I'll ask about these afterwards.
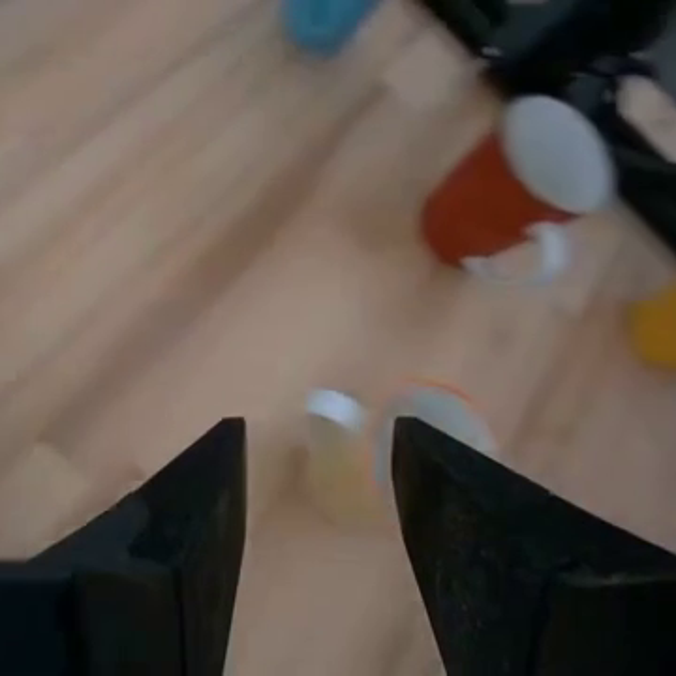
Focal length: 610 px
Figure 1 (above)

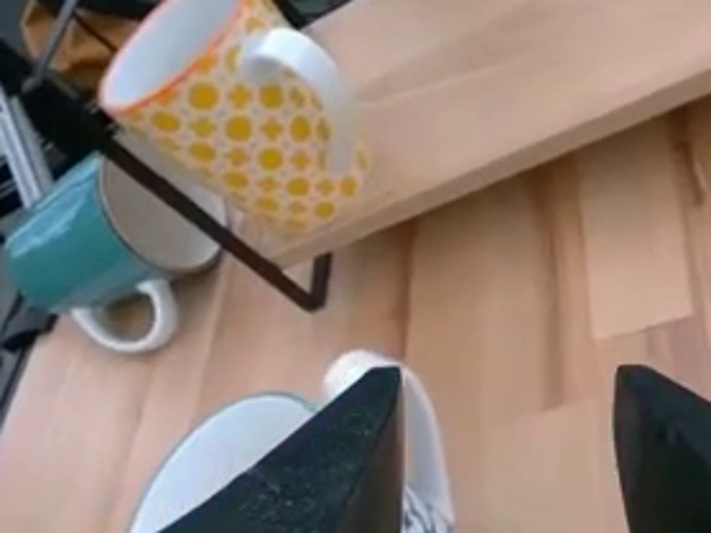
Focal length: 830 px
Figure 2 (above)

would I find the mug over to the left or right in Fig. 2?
Left
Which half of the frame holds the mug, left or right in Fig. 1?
Right
